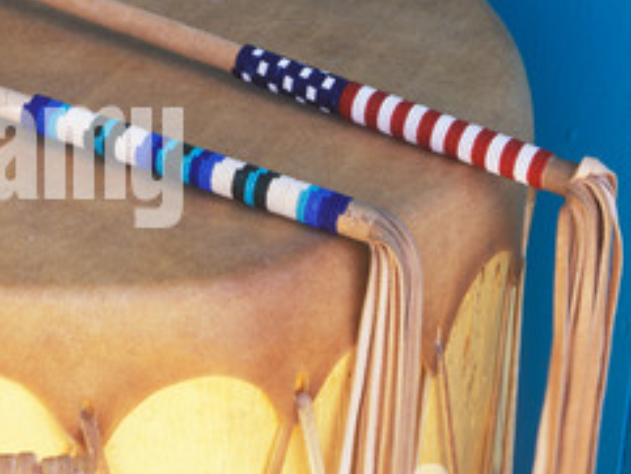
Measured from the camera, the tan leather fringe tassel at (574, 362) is 1.01 m away.
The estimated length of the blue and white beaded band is 0.14 m.
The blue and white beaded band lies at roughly 1.01 m from the camera.
